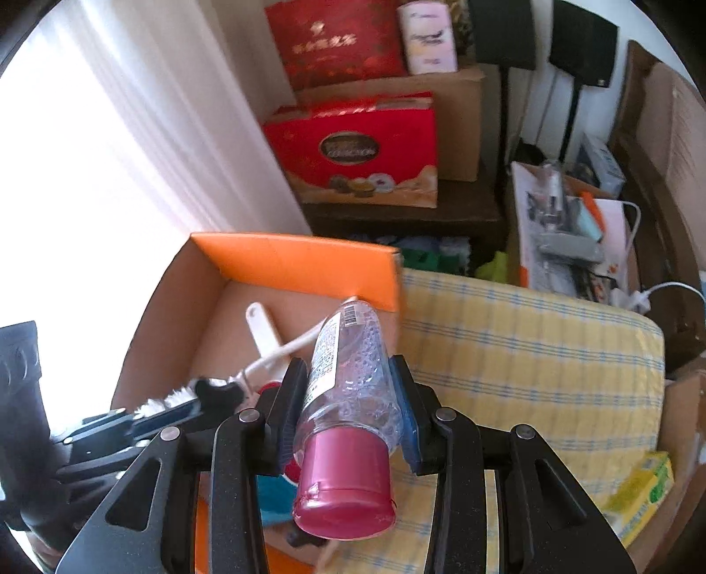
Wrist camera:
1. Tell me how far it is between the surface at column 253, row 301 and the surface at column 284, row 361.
around 10.1 cm
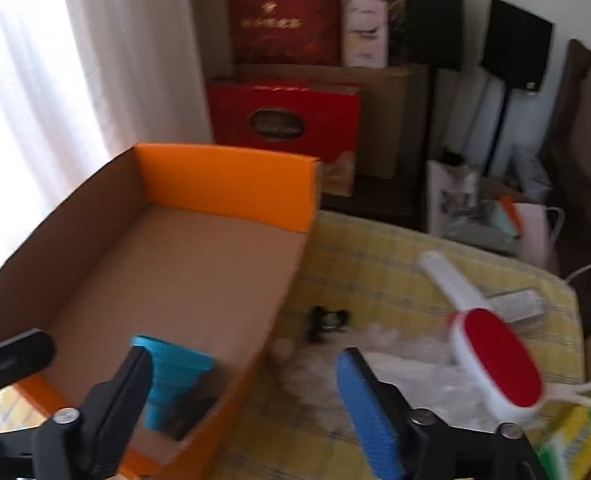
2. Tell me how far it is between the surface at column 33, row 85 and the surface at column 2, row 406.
around 38.8 cm
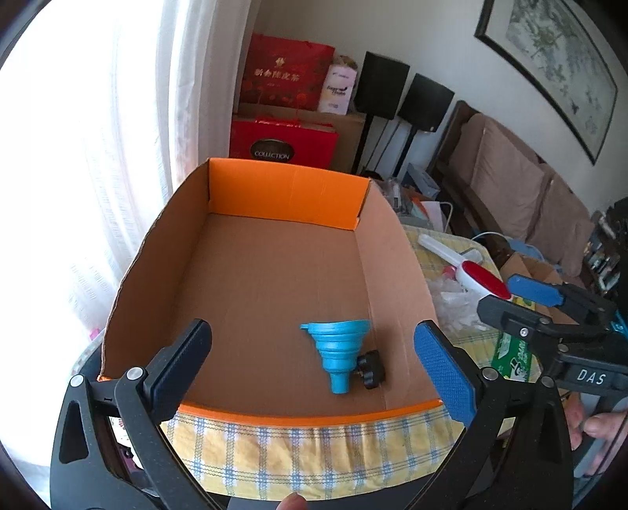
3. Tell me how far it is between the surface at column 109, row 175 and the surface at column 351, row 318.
around 37.7 cm
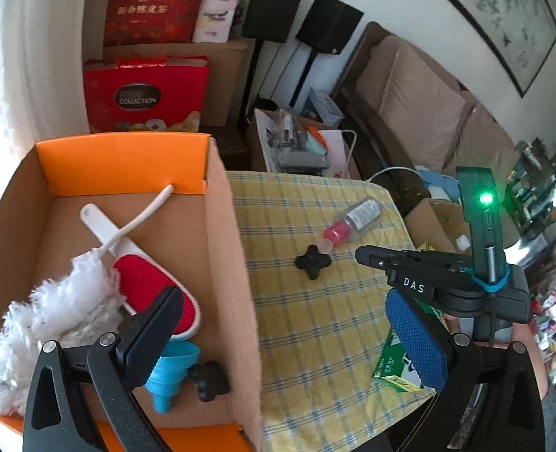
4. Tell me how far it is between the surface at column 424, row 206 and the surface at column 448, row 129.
around 85.0 cm
